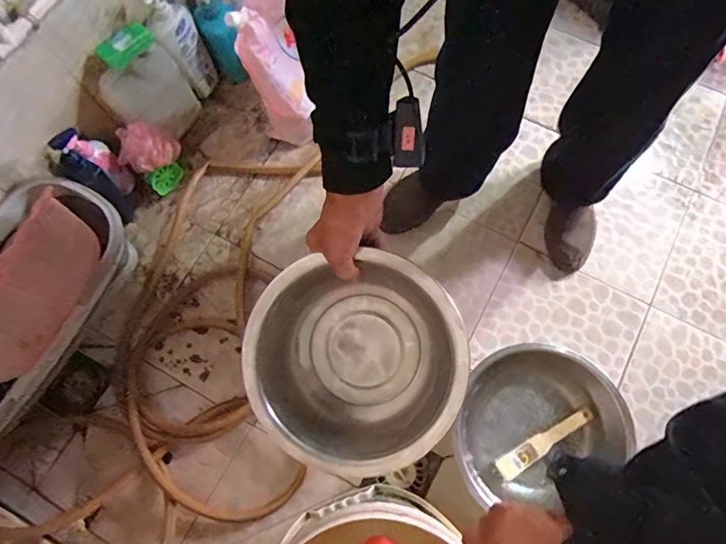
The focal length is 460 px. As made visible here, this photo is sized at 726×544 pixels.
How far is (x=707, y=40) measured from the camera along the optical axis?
0.517 meters

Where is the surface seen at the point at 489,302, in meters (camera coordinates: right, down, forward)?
(0.269, 0.066, 0.980)

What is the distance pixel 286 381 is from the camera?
660mm

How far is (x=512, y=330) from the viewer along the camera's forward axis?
94.0 cm

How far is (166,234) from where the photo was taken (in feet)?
3.461

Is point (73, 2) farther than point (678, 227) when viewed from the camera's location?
No

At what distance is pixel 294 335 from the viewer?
679mm

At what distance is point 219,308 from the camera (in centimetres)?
99.2

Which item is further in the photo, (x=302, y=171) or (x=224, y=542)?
(x=302, y=171)

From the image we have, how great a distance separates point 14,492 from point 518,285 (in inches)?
40.87

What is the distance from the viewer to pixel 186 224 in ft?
3.479

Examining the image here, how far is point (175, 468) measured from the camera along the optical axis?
910 mm

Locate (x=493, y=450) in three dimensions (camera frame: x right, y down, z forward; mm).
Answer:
(251, 343, 886)

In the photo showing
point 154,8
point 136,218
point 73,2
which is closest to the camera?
point 73,2

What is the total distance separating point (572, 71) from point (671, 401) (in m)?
0.818

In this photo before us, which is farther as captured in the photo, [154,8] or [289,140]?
[289,140]

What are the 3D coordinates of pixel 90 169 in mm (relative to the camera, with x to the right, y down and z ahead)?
(-520, -197, 905)

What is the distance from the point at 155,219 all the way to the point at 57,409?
0.430 m

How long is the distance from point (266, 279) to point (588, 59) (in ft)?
3.197

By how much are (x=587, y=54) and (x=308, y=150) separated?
2.456ft

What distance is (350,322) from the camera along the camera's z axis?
697 mm

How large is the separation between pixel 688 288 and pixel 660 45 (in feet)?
2.082

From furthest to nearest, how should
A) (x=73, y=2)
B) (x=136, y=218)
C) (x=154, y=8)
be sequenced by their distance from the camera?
(x=136, y=218), (x=154, y=8), (x=73, y=2)
